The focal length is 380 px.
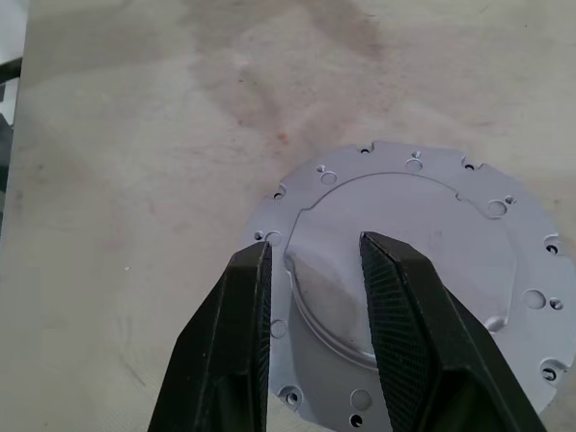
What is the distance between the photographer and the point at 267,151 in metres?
0.18

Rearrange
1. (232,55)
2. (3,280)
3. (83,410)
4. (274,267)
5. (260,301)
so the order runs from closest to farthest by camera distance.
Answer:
(260,301)
(274,267)
(83,410)
(3,280)
(232,55)

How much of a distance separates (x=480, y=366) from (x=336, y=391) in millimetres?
39

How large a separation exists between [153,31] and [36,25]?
0.10m

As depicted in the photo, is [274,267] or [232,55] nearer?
[274,267]

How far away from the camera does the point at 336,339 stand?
0.304ft

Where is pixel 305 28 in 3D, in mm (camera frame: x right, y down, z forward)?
(10, -106, 215)

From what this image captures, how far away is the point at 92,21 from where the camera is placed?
252 mm

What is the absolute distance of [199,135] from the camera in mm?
189

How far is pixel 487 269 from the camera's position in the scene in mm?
98

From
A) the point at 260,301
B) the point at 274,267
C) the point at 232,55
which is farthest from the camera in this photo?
the point at 232,55

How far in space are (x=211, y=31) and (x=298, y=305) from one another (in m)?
0.19

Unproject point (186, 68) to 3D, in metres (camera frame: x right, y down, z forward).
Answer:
(-0.057, -0.083, 0.214)

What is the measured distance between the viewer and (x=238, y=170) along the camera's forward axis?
17.5cm

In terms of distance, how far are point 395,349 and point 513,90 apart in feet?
0.50

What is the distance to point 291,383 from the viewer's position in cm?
8.9

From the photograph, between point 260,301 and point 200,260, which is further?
point 200,260

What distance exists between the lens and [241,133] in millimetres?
185

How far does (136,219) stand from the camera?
0.562 ft

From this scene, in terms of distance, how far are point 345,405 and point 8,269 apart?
0.547 feet

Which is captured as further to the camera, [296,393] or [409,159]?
[409,159]

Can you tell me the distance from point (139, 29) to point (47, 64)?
63 millimetres

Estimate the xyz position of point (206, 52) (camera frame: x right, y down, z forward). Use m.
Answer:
(-0.047, -0.094, 0.217)
